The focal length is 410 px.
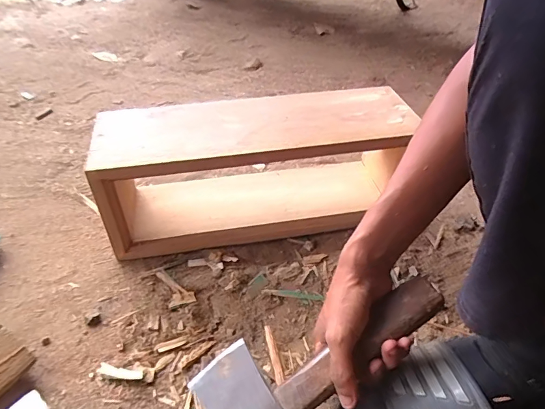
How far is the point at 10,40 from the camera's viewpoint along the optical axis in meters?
0.981

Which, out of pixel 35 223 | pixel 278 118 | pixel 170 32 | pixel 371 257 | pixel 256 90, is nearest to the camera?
pixel 371 257

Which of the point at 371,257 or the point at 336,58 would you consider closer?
the point at 371,257

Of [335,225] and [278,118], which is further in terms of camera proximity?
[335,225]

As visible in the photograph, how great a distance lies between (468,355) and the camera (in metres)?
0.388

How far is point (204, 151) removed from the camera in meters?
0.459

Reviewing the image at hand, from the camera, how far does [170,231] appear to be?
1.773ft

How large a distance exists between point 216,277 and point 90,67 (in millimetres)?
679

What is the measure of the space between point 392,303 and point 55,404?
13.38 inches

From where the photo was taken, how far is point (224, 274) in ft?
1.719

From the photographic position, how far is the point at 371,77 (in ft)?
3.196

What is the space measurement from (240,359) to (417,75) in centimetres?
82.8

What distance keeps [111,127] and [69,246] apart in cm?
17.5

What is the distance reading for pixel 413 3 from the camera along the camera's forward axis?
4.321 feet

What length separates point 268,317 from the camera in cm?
48.5

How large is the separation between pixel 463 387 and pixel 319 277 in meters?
0.210

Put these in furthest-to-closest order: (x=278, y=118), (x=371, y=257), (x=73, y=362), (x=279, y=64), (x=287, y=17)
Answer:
(x=287, y=17), (x=279, y=64), (x=278, y=118), (x=73, y=362), (x=371, y=257)

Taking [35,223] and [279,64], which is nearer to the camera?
[35,223]

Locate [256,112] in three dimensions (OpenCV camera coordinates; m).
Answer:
(-0.021, -0.118, 0.530)

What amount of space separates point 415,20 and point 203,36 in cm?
66.0

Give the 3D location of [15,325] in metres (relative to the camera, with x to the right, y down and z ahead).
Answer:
(-0.288, 0.135, 0.455)

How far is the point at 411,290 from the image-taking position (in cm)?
38.5

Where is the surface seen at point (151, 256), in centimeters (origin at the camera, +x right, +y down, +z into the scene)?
(-15.9, 6.9, 53.6)
